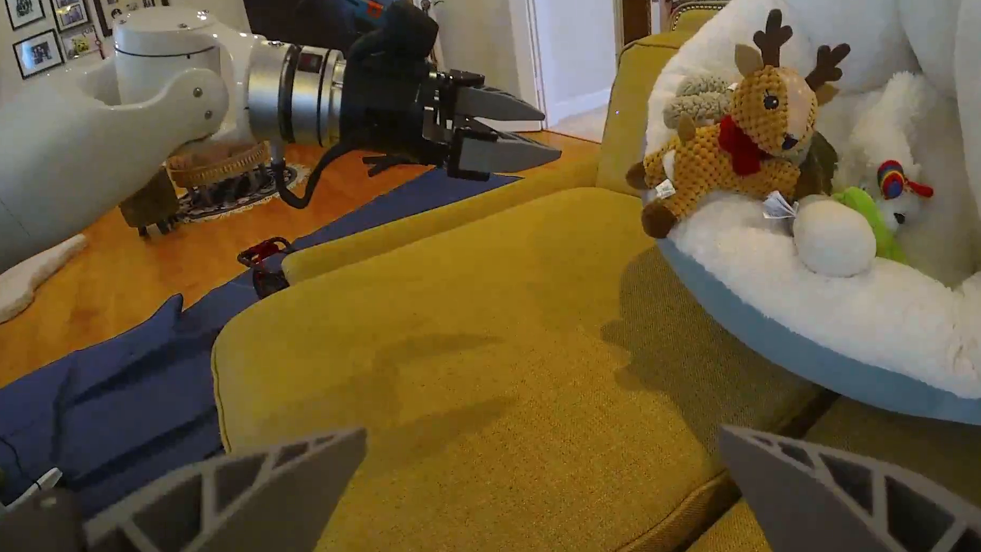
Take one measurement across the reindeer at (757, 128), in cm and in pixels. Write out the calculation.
Actual size ≈ 20.6 cm
Opposite edges: (663, 237), (830, 46)
Size in the image = √((830 - 663)² + (237 - 46)²) = 254 px
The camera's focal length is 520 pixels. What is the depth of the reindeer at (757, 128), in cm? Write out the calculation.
Distance = focal length · actual size / size in the image = 520 · 20.6 / 254 = 42.2 cm
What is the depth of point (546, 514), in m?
0.366
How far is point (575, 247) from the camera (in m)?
0.678
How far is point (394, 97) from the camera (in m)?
0.369
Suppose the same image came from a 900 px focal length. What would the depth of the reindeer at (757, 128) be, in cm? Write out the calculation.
Distance = focal length · actual size / size in the image = 900 · 20.6 / 254 = 73.0 cm
